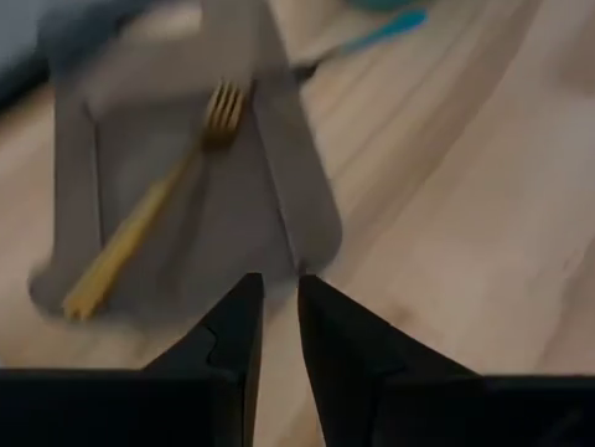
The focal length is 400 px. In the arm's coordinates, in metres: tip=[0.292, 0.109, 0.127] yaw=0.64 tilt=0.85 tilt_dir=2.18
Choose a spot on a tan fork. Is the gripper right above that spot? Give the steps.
Tan fork: pixel (154, 200)
Going straight down, the gripper lands at: (260, 375)
Offset right in the image ≈ -0.059 m
Offset up in the image ≈ 0.080 m
Image right, in the arm's axes = (cos(yaw), sin(yaw)) = (cos(0.64), sin(0.64)) = (0.802, 0.597)
Image up, in the arm's axes = (-sin(yaw), cos(yaw)) = (-0.597, 0.802)
Move = offset right × image right + offset up × image up = -0.059 × (0.802, 0.597) + 0.080 × (-0.597, 0.802) = (-0.095, 0.029) m
New position = tip + move = (0.292, 0.109) + (-0.095, 0.029) = (0.197, 0.138) m
Distance to move = √((-0.095)² + 0.029²) = 0.099 m
Lined up (within 0.02 m)? 0.099 ≥ 0.02, so no
